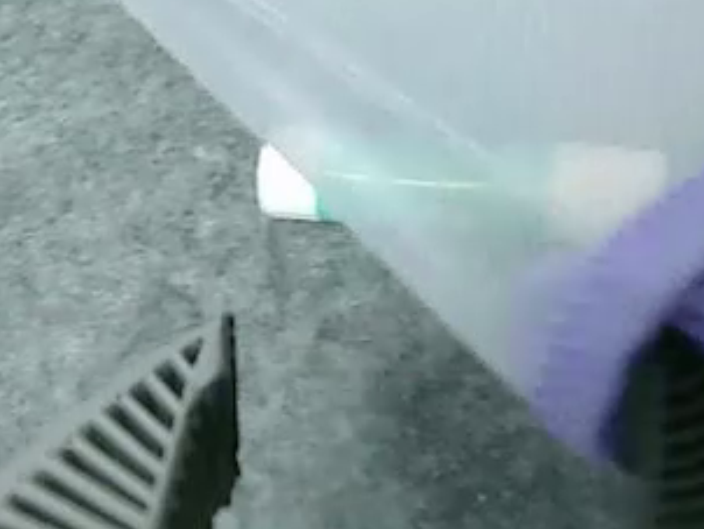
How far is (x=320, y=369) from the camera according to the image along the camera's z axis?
0.221m

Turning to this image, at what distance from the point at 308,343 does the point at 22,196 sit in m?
0.084

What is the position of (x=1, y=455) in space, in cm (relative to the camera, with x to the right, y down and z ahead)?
(-7.4, 4.0, 22.5)

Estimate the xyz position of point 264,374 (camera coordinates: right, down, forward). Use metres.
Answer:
(-0.018, 0.023, 0.223)

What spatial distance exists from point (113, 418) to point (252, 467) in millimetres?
115

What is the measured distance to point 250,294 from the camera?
0.231 meters

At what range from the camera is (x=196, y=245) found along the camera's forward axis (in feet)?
0.785

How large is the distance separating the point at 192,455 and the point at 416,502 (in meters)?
0.112

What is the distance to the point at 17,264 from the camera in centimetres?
24.6

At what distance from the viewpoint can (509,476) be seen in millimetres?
205

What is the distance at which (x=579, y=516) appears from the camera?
0.654 feet

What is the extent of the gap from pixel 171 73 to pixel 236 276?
62mm

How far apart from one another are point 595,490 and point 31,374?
0.121 meters

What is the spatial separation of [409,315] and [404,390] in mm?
16

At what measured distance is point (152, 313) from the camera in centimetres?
23.3

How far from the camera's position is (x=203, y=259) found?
0.237 m

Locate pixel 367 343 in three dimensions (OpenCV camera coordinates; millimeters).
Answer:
(3, 16, 221)

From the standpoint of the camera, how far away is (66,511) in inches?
3.56
